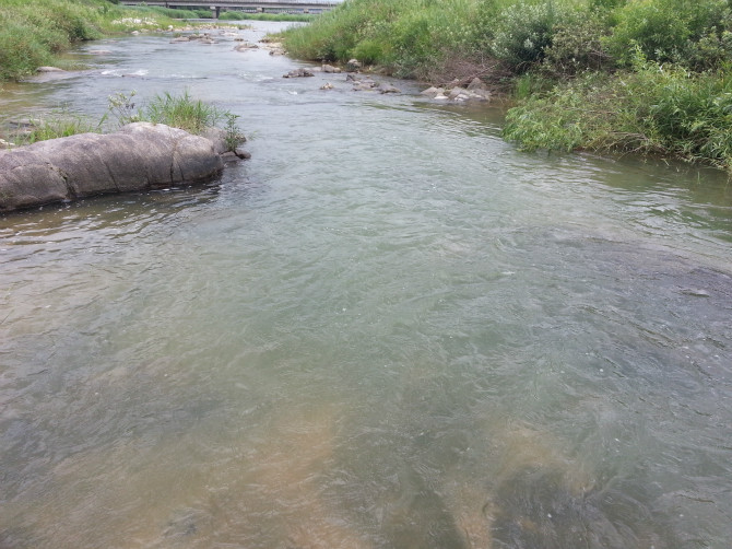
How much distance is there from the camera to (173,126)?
9727 millimetres

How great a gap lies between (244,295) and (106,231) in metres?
2.62

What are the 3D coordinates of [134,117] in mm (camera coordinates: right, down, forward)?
(-4430, -3005, 9664)

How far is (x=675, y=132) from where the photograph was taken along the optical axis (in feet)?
34.2

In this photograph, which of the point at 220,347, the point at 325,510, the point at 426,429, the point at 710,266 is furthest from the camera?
the point at 710,266

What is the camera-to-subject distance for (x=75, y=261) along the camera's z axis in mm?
5656

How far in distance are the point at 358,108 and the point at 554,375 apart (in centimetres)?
1198

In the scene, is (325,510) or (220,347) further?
(220,347)

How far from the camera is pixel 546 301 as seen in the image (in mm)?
5125

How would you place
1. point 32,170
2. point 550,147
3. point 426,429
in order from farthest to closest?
point 550,147, point 32,170, point 426,429

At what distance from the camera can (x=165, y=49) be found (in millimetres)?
29406

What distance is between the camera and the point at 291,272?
562 centimetres

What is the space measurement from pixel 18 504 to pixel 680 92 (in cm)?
1220

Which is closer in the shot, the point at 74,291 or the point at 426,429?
the point at 426,429

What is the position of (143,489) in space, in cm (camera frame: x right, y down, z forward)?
(-133, 129, 302)

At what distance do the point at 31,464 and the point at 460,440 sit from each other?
2775 millimetres

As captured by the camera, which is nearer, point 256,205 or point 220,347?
point 220,347

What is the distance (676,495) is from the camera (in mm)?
3096

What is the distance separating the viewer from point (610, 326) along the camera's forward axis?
15.5ft

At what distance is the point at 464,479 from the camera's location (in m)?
3.16

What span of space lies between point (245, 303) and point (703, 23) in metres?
13.5

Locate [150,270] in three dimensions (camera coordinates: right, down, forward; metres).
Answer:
(-2.38, -0.04, 5.55)

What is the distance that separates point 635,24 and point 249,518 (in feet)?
48.4
